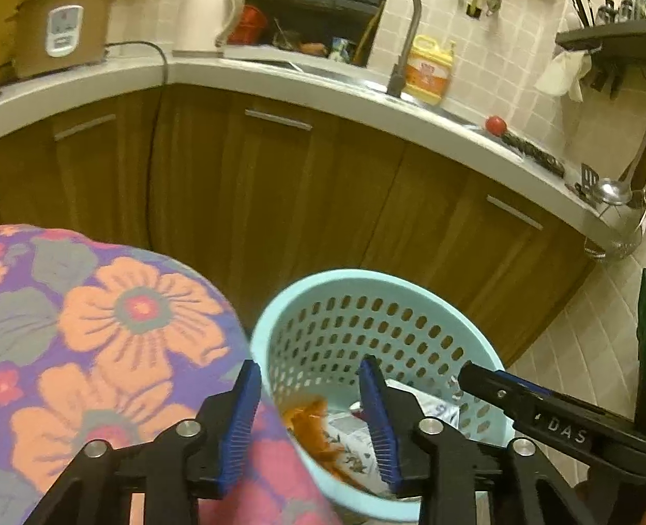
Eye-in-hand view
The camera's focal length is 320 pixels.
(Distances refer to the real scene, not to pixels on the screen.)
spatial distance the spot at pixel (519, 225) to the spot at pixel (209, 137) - 671 mm
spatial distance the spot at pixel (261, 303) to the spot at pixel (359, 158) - 485 mm
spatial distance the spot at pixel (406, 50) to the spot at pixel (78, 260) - 935 mm
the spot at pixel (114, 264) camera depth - 198 mm
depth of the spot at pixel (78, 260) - 189 mm
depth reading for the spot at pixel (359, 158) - 578 mm
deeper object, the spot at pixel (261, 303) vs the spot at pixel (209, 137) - the spot at pixel (261, 303)
